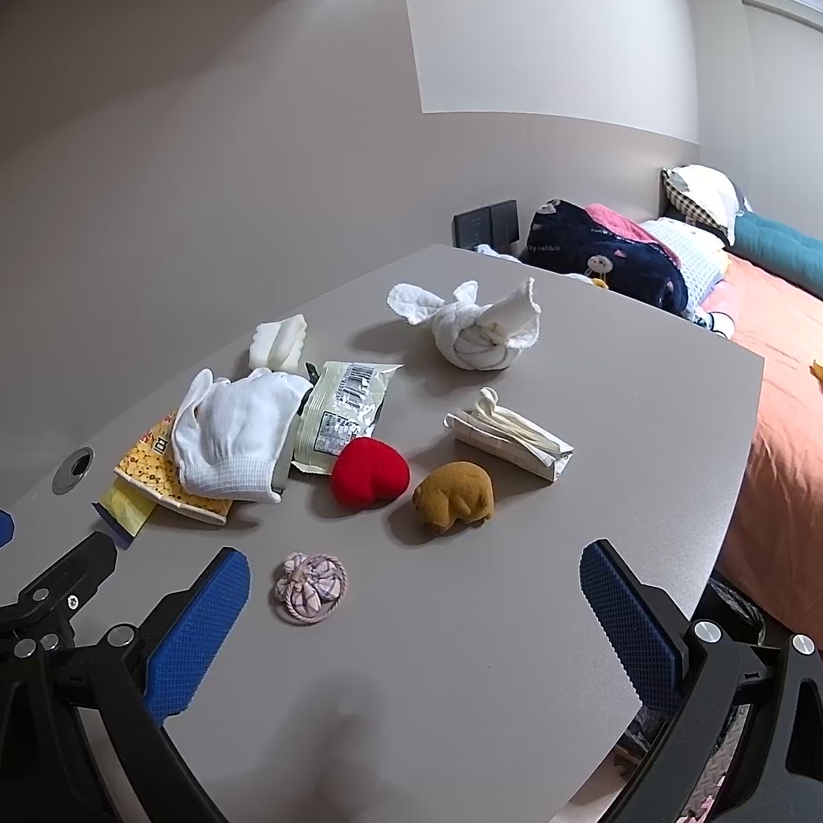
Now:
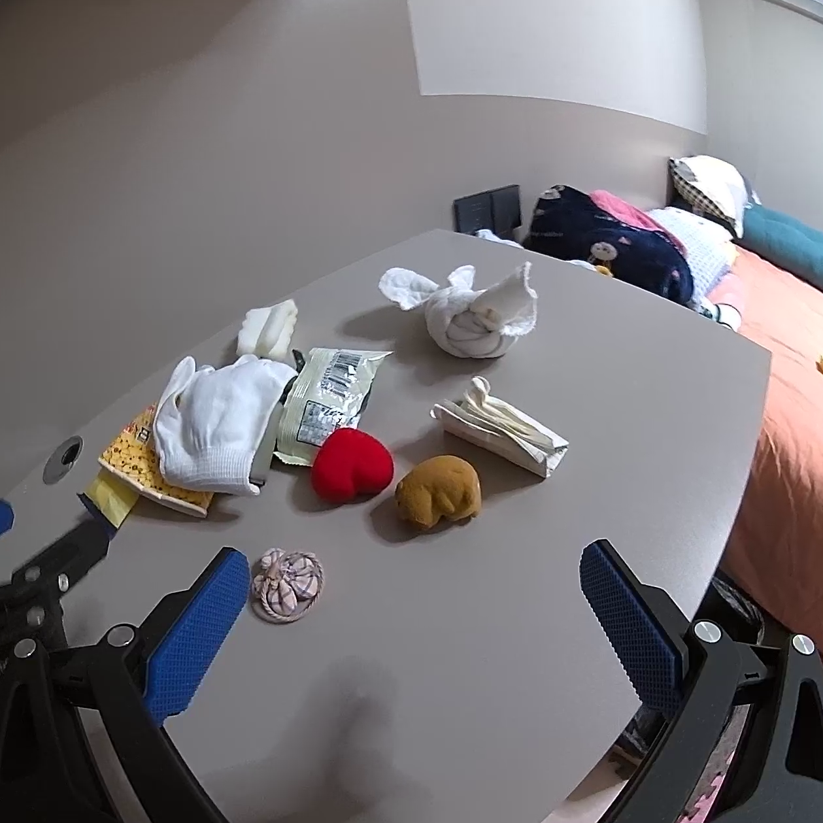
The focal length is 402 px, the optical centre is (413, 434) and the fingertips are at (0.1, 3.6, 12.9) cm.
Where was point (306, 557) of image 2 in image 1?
[329, 560]
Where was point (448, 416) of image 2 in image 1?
[461, 425]
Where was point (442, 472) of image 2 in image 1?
[458, 476]
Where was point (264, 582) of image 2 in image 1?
[288, 585]
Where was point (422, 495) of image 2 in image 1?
[440, 499]
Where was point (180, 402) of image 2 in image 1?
[198, 413]
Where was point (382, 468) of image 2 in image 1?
[399, 475]
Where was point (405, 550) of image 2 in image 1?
[422, 553]
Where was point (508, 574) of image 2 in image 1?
[520, 573]
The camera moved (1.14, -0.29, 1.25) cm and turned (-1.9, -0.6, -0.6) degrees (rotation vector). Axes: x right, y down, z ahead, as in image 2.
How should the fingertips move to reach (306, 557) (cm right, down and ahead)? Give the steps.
Match in image 1: (329, 560)
Lens distortion: too large to triangulate
Estimated depth ≈ 19.9 cm
Right of the camera ≈ -5.6 cm
Down from the camera ≈ 6.5 cm
Offset = (right, down, depth) - fingertips = (-5.6, 6.5, 19.9) - (0.1, 3.6, 12.9) = (-5.7, 2.9, 7.0) cm
Would closing now pinch that exact spot? no
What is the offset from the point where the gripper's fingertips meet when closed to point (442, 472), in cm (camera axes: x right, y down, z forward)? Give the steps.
Match in image 1: (458, 476)
Lens distortion: small
Without the rotation = (458, 476) rotated by (1.9, 0.6, 0.6) degrees = (462, 463)
Shift in x = 462 - 442 = 20 px
Pixels from centre = 462 - 413 = 49 px
Depth = (focal length × move right - pixels from centre × move ahead) / shift = (402 × 1.14 - 49 × 1.25) / 20 = (458.28 - 61.25) / 20 = 397.03 / 20 = 19.9 cm
Right of the camera = (x - centre x) × depth / focal length = (442 - 413) × 19.9 / 402 = 1.4 cm
Down from the camera = (y - centre y) × depth / focal length = (472 - 434) × 19.9 / 402 = 1.9 cm
Offset = (right, down, depth) - fingertips = (1.4, 1.9, 19.9) - (0.1, 3.6, 12.9) = (1.3, -1.7, 7.0) cm
Would closing now pinch that exact spot? no
